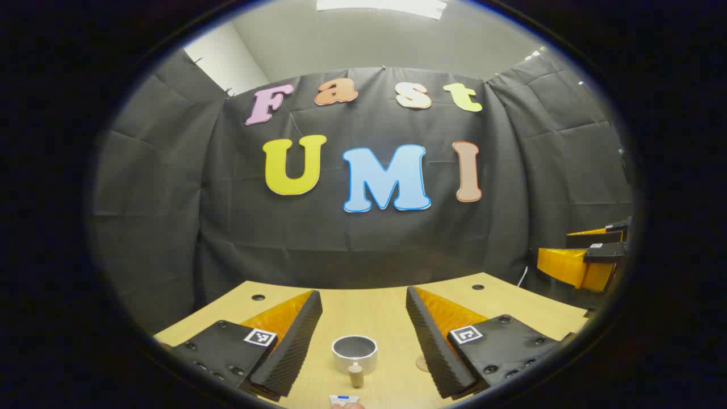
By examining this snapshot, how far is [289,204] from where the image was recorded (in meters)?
0.734

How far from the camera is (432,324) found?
0.078m

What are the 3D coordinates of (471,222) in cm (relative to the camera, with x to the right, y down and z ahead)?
(48.5, 6.4, 71.4)

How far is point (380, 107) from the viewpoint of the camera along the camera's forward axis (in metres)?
0.733

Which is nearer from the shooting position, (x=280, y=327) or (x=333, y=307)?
(x=280, y=327)

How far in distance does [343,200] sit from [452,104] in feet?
2.594

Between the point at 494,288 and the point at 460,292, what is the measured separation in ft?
0.484

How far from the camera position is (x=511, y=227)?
0.598 meters

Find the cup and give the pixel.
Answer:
(355, 353)

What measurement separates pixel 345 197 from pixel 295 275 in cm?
45.2

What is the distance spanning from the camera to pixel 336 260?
73.4 centimetres

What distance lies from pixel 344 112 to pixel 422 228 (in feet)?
2.298

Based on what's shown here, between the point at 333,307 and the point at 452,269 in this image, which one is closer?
the point at 333,307

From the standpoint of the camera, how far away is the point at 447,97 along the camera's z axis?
0.704 metres

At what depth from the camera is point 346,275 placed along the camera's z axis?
28.87 inches

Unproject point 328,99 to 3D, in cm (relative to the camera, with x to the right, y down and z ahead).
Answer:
(-17.1, -60.9, 71.7)

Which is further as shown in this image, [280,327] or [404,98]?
[404,98]

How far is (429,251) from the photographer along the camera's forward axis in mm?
740
